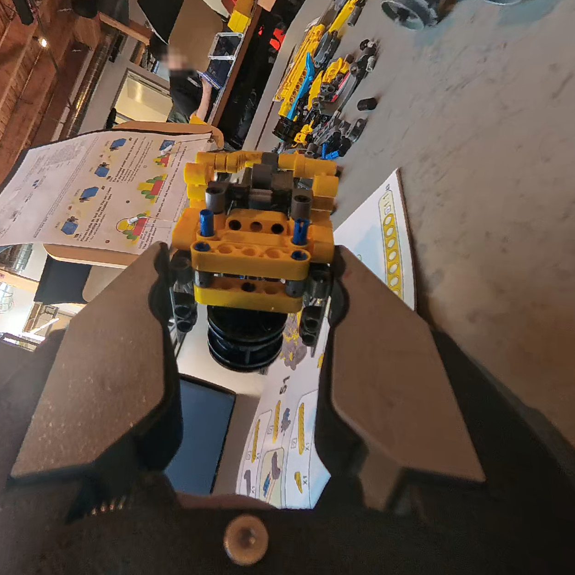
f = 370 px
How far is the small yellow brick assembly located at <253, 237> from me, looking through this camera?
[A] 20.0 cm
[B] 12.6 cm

[B]

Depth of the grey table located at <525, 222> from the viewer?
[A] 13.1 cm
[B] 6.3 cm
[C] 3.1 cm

[A]

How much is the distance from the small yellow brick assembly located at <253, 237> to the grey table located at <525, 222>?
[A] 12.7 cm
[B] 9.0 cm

[B]

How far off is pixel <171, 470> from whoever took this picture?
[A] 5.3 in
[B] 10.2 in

[B]

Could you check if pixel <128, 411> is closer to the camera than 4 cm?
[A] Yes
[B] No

[B]

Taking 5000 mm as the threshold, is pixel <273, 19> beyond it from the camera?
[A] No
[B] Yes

[A]

